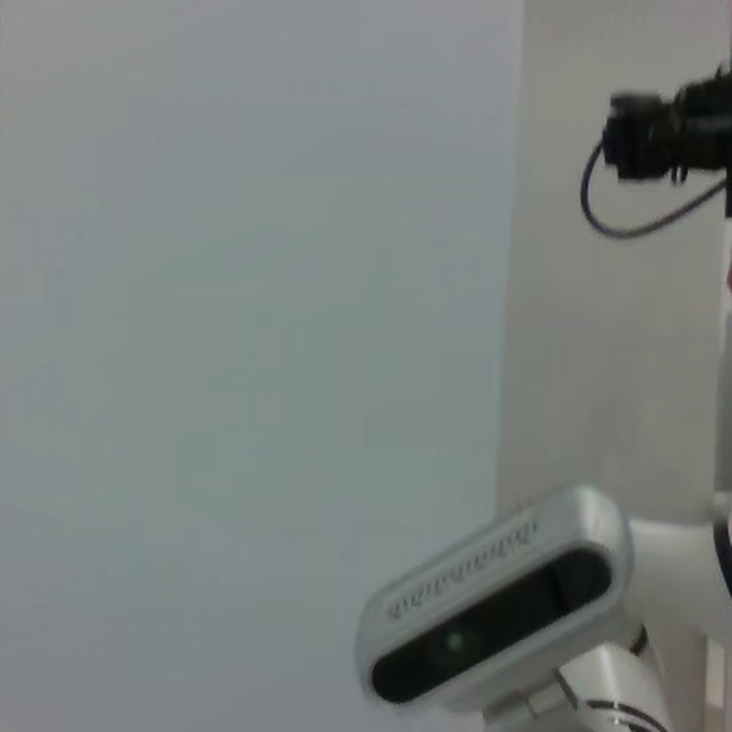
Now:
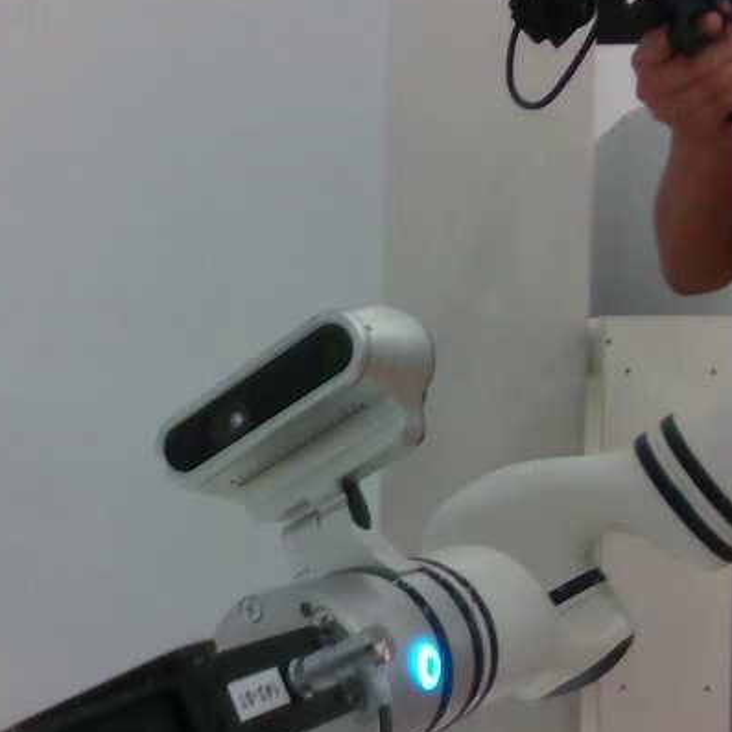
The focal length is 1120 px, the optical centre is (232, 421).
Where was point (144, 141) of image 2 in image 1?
[277, 302]
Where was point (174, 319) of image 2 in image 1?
[294, 468]
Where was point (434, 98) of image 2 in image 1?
[559, 269]
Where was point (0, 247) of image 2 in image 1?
[139, 393]
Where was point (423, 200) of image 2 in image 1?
[545, 365]
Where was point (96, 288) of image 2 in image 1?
[223, 434]
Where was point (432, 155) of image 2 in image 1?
[555, 323]
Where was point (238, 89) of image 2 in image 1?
[367, 259]
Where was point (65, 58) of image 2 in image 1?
[210, 227]
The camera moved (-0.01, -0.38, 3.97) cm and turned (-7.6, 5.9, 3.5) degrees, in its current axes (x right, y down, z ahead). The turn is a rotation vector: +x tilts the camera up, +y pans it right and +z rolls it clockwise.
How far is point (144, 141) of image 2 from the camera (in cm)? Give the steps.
In image 1: (277, 302)
Lens distortion: small
With the camera's turn undone = (277, 302) rotated by (7.6, -5.9, -3.5) degrees = (149, 149)
Parallax in y = 149 - 141 = 8 px, too small to triangulate
Estimated depth ≈ 75.9 cm
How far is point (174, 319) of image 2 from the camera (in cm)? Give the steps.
In image 1: (294, 468)
Lens distortion: small
With the camera's turn undone = (294, 468) rotated by (7.6, -5.9, -3.5) degrees = (177, 319)
Parallax in x = 177 - 174 = 3 px, too small to triangulate
Estimated depth ≈ 76.2 cm
